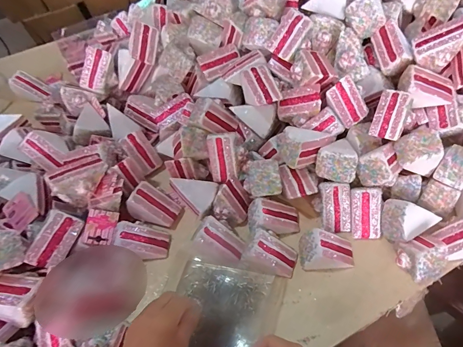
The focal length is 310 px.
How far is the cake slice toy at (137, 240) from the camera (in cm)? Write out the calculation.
Edges: (113, 233), (169, 250)
Physical span ≈ 10.2 cm
Apparent span = √((169 − 113)² + (250 − 233)²) = 59 px
Distance = focal length × physical span / apparent span = 310 × 10.2 / 59 = 53.6 cm
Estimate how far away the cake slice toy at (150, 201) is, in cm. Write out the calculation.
Edges: (131, 193), (174, 224)
Physical span ≈ 9.8 cm
Apparent span = √((174 − 131)² + (224 − 193)²) = 53 px
Distance = focal length × physical span / apparent span = 310 × 9.8 / 53 = 57.3 cm
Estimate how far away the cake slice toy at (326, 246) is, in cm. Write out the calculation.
Edges: (299, 249), (352, 249)
Physical span ≈ 8.8 cm
Apparent span = 352 − 299 = 53 px
Distance = focal length × physical span / apparent span = 310 × 8.8 / 53 = 51.5 cm
